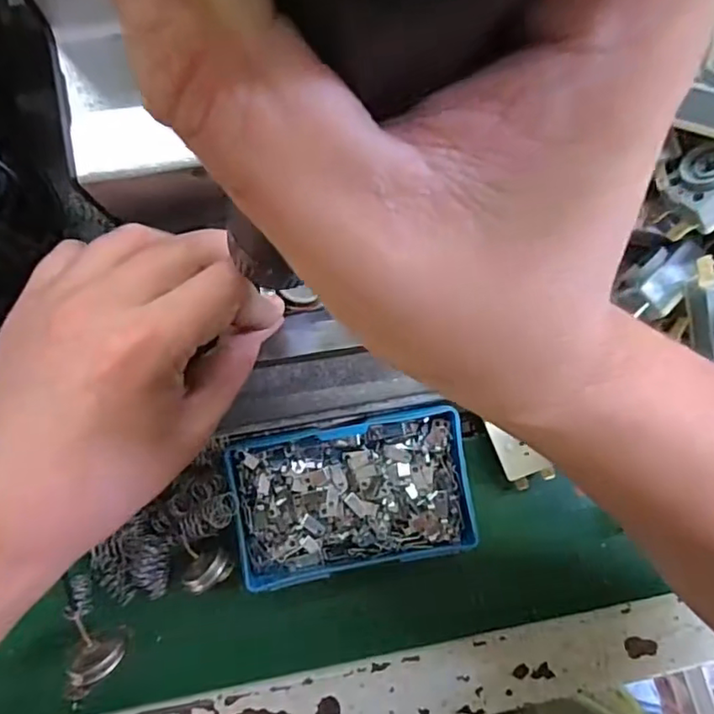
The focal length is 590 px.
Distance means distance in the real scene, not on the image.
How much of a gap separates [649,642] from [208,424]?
263 mm

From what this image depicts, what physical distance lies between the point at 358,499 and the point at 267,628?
0.086 meters

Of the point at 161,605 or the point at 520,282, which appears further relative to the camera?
the point at 161,605

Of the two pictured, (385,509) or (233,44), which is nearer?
(233,44)

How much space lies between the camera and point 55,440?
0.183m

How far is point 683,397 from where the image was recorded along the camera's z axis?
5.39 inches

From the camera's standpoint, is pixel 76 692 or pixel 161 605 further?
pixel 161 605

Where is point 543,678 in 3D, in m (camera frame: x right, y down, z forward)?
(0.097, 0.167, 0.307)

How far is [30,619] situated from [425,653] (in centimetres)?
19.9

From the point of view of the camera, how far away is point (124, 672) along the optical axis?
0.295 meters

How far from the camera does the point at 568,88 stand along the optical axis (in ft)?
0.239

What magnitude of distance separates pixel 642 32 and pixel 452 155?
25 mm

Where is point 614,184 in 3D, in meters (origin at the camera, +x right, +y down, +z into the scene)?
(0.038, -0.025, 0.085)

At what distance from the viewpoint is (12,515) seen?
7.24 inches

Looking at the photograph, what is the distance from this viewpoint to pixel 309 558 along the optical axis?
0.296 metres

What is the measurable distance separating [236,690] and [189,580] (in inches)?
2.61

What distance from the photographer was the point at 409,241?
82 mm

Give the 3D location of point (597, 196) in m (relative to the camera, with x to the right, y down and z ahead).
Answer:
(0.035, -0.023, 0.085)

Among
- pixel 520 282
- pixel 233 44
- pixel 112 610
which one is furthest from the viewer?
pixel 112 610

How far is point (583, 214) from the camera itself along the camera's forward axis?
0.282 feet

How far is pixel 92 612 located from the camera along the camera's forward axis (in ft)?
0.956

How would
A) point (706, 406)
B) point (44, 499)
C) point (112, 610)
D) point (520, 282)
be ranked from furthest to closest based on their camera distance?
point (112, 610) > point (44, 499) > point (706, 406) > point (520, 282)

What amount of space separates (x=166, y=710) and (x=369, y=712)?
0.101m
